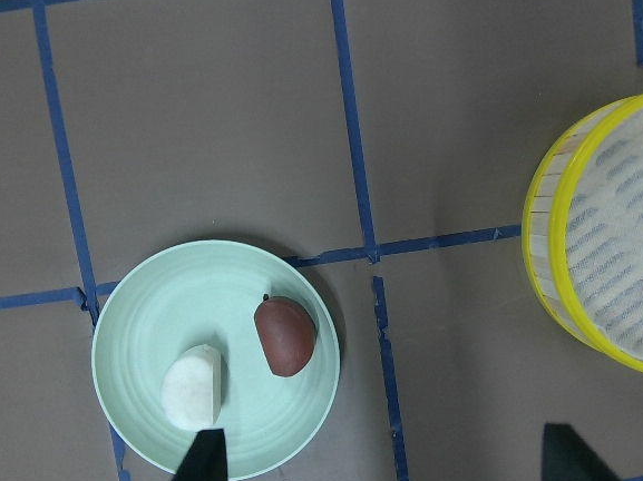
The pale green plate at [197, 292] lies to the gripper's left.
